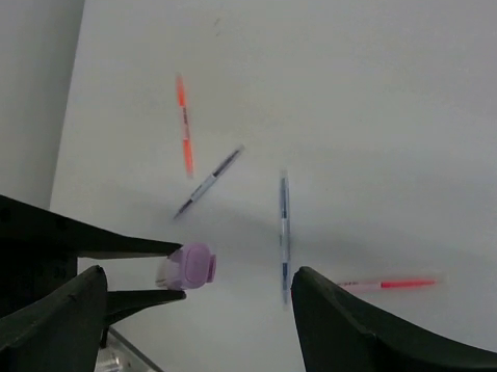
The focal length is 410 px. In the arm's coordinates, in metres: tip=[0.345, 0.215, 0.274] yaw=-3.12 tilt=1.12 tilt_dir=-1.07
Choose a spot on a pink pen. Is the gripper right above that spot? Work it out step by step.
Pink pen: pixel (387, 285)
Going straight down, the gripper lands at: (426, 253)
Gap right in the image: about -0.035 m
Gap up in the image: about -0.030 m
Image right, in the arm's axes = (cos(yaw), sin(yaw)) = (cos(-3.12), sin(-3.12)) = (-1.000, -0.022)
Image up, in the arm's axes = (-sin(yaw), cos(yaw)) = (0.022, -1.000)
Move = gap right * image right + gap up * image up = -0.035 * (-1.000, -0.022) + (-0.030) * (0.022, -1.000) = (0.034, 0.031) m
Goal = tip + move = (0.345, 0.215) + (0.034, 0.031) = (0.379, 0.246) m
Distance to move = sqrt(0.034^2 + 0.031^2) = 0.046 m
Lined up (within 0.02 m)? 0.046 >= 0.02, so no
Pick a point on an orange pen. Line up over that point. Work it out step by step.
Orange pen: pixel (184, 127)
Going straight down, the gripper lands at: (426, 253)
Gap right in the image: about -0.295 m
Gap up in the image: about 0.169 m
Image right, in the arm's axes = (cos(yaw), sin(yaw)) = (cos(-3.12), sin(-3.12)) = (-1.000, -0.022)
Image up, in the arm's axes = (-sin(yaw), cos(yaw)) = (0.022, -1.000)
Move = gap right * image right + gap up * image up = -0.295 * (-1.000, -0.022) + 0.169 * (0.022, -1.000) = (0.299, -0.163) m
Goal = tip + move = (0.345, 0.215) + (0.299, -0.163) = (0.644, 0.052) m
Distance to move = sqrt(0.299^2 + (-0.163)^2) = 0.341 m
Lined up before moving (within 0.02 m)? 0.341 >= 0.02, so no
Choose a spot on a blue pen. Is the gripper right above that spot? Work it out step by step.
Blue pen: pixel (283, 234)
Going straight down, the gripper lands at: (426, 253)
Gap right in the image: about -0.145 m
Gap up in the image: about 0.019 m
Image right, in the arm's axes = (cos(yaw), sin(yaw)) = (cos(-3.12), sin(-3.12)) = (-1.000, -0.022)
Image up, in the arm's axes = (-sin(yaw), cos(yaw)) = (0.022, -1.000)
Move = gap right * image right + gap up * image up = -0.145 * (-1.000, -0.022) + 0.019 * (0.022, -1.000) = (0.145, -0.016) m
Goal = tip + move = (0.345, 0.215) + (0.145, -0.016) = (0.490, 0.199) m
Distance to move = sqrt(0.145^2 + (-0.016)^2) = 0.146 m
Lined up (within 0.02 m)? 0.146 >= 0.02, so no
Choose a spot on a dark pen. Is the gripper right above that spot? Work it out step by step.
Dark pen: pixel (210, 180)
Going straight down, the gripper lands at: (426, 253)
Gap right in the image: about -0.248 m
Gap up in the image: about 0.090 m
Image right, in the arm's axes = (cos(yaw), sin(yaw)) = (cos(-3.12), sin(-3.12)) = (-1.000, -0.022)
Image up, in the arm's axes = (-sin(yaw), cos(yaw)) = (0.022, -1.000)
Move = gap right * image right + gap up * image up = -0.248 * (-1.000, -0.022) + 0.090 * (0.022, -1.000) = (0.250, -0.085) m
Goal = tip + move = (0.345, 0.215) + (0.250, -0.085) = (0.595, 0.130) m
Distance to move = sqrt(0.250^2 + (-0.085)^2) = 0.264 m
Lined up (within 0.02 m)? 0.264 >= 0.02, so no
